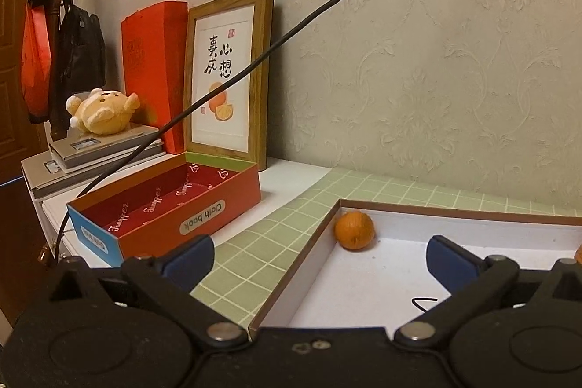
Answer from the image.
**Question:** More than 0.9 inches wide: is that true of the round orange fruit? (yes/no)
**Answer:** Yes.

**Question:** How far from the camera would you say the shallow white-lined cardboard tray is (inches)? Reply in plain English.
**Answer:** 13.3 inches, roughly.

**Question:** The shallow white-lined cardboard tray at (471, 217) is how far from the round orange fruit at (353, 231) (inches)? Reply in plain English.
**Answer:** Just about 5.3 inches.

